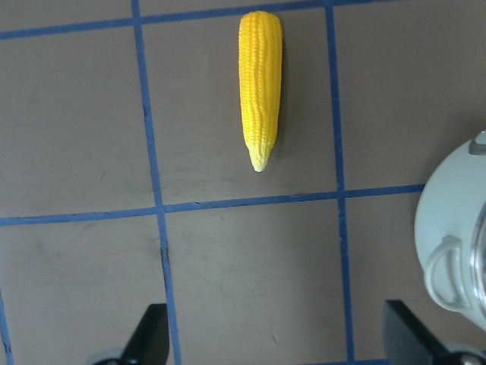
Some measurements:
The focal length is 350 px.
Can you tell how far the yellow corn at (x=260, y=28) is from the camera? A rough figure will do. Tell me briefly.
Roughly 39 centimeters from the viewpoint.

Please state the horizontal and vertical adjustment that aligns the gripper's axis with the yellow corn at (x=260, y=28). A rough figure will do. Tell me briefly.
Move 1 centimeter to the right and 21 centimeters up.

